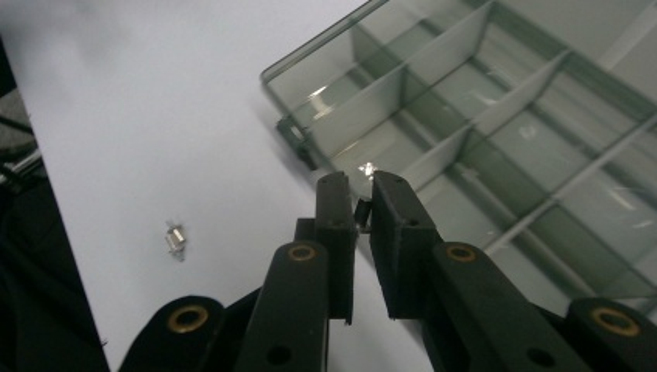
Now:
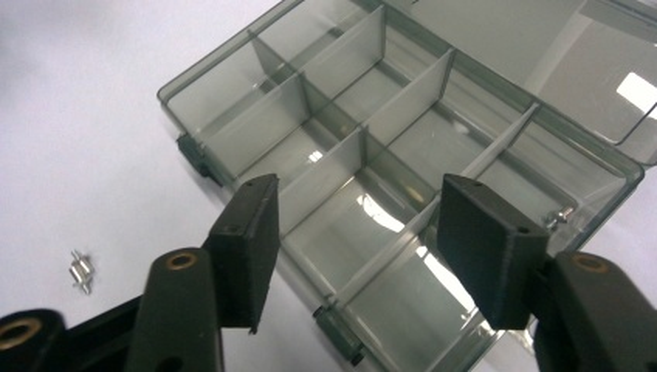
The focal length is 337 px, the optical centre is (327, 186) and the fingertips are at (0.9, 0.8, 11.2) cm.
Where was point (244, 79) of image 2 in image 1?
[334, 65]
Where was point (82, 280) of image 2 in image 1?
[176, 248]
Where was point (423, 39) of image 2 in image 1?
[531, 39]
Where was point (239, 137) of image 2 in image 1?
[337, 124]
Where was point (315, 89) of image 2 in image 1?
[419, 82]
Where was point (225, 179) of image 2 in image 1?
[321, 163]
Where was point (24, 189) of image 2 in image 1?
[120, 157]
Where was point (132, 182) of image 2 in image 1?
[220, 158]
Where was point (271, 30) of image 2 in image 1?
[370, 17]
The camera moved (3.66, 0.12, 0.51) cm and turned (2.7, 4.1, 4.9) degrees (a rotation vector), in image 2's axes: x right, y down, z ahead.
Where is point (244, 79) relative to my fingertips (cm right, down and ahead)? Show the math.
Same point in image 1: (334, 65)
Lens distortion: small
Corrected for the turn = (334, 65) rotated by (-2.7, -4.1, -4.9) degrees = (300, 83)
Parallax in x = 300 - 244 = 56 px
Pixels from centre = 300 - 327 = -27 px
Depth = (focal length * move right - pixels from centre * move ahead) / parallax = (337 * 3.66 - (-27) * 0.51) / 56 = (1233.42 - (-13.77)) / 56 = 1247.19 / 56 = 22.3 cm
Right of the camera = (x - centre x) * depth / focal length = (244 - 327) * 22.3 / 337 = -5.5 cm
Down from the camera = (y - centre y) * depth / focal length = (79 - 186) * 22.3 / 337 = -7.1 cm
From the fingertips = (right, down, depth) - fingertips = (-5.5, -7.1, 22.3) - (0.9, 0.8, 11.2) = (-6.4, -7.9, 11.1) cm
Is that point where the fingertips would close? no
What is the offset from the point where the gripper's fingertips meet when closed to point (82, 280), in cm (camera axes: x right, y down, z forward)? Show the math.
Same point in image 1: (176, 248)
Lens distortion: small
Corrected for the turn = (176, 248) rotated by (-2.7, -4.1, -4.9) degrees = (151, 281)
Parallax in x = 151 - 82 = 69 px
Pixels from centre = 151 - 327 = -176 px
Depth = (focal length * move right - pixels from centre * move ahead) / parallax = (337 * 3.66 - (-176) * 0.51) / 69 = (1233.42 - (-89.76)) / 69 = 1323.18 / 69 = 19.2 cm
Right of the camera = (x - centre x) * depth / focal length = (82 - 327) * 19.2 / 337 = -14.0 cm
Down from the camera = (y - centre y) * depth / focal length = (280 - 186) * 19.2 / 337 = 5.4 cm
From the fingertips = (right, down, depth) - fingertips = (-14.0, 5.4, 19.2) - (0.9, 0.8, 11.2) = (-14.9, 4.6, 8.0) cm
Is that point where the fingertips would close? no
